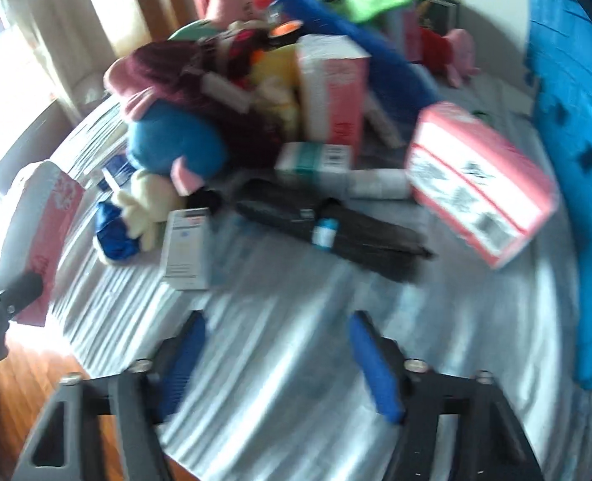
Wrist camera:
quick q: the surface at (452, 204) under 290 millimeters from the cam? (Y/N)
Y
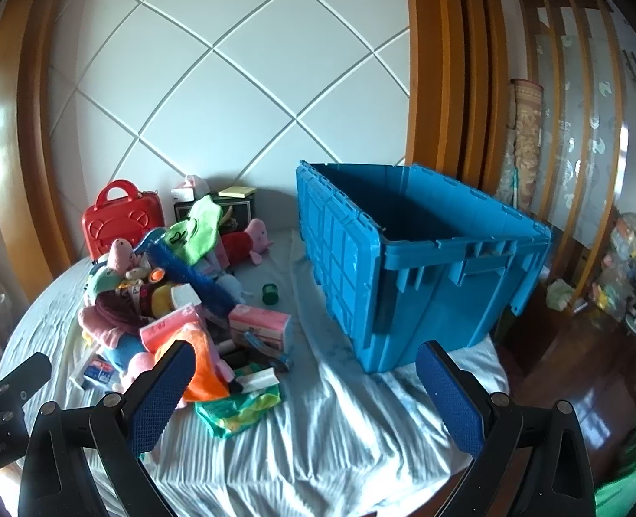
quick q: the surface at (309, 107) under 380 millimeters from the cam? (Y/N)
N
